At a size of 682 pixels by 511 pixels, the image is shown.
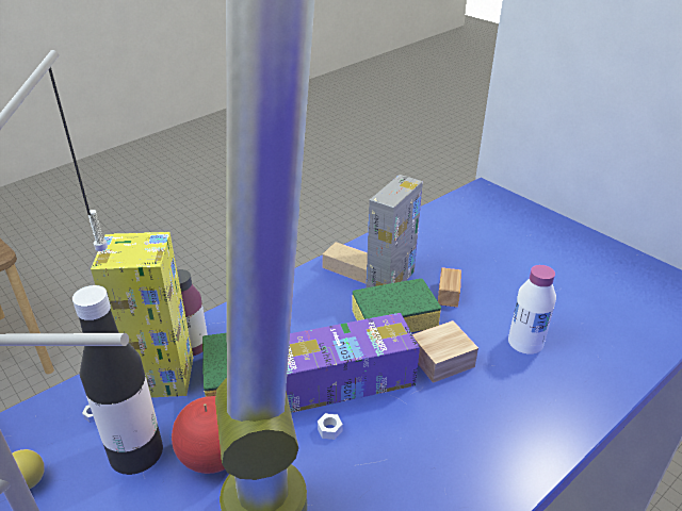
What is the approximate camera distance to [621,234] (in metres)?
1.056

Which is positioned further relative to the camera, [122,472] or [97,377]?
[122,472]

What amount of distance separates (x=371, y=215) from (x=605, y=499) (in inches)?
35.71

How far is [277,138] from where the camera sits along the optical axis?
0.386 meters

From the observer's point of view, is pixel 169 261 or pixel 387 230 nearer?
pixel 169 261

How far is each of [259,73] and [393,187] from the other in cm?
52.9

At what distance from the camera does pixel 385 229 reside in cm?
86.1

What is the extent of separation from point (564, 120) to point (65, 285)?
1.987 meters

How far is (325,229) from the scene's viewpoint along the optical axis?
2.714m

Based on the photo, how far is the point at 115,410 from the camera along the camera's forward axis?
62.5cm

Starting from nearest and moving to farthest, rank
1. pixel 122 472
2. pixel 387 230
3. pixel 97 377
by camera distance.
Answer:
1. pixel 97 377
2. pixel 122 472
3. pixel 387 230

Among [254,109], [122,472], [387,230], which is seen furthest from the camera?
[387,230]

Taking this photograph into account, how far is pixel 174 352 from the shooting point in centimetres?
73.3

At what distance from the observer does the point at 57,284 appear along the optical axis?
7.837 feet

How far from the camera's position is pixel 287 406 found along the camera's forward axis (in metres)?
0.566

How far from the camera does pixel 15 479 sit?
411 millimetres

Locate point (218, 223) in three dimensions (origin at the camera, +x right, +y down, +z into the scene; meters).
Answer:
(-0.541, -0.144, 2.751)

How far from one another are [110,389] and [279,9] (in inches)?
16.61

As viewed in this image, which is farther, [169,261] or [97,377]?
[169,261]

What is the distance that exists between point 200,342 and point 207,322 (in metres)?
0.064

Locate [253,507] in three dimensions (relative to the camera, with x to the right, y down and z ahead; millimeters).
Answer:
(-86, 246, 605)

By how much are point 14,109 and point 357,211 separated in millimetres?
2492

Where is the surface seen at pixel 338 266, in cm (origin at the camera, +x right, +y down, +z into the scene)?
(-0.4, 1.8, 97.6)
